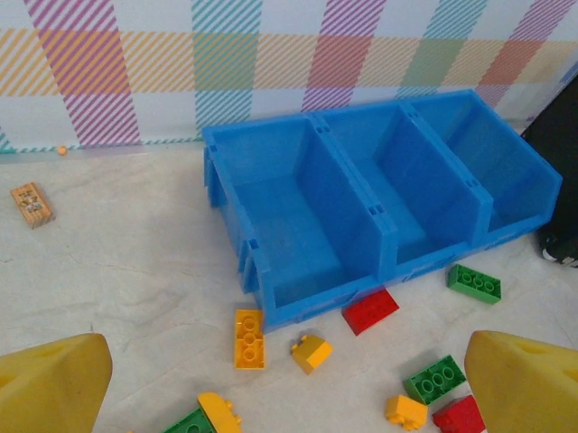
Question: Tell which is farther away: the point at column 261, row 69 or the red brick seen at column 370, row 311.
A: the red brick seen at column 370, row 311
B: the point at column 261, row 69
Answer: B

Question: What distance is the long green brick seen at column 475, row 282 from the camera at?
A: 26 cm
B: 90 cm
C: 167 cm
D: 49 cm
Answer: D

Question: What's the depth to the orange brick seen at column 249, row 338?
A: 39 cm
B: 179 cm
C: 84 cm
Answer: A

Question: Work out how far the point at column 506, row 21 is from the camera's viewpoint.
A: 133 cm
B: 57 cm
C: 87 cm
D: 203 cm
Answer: B

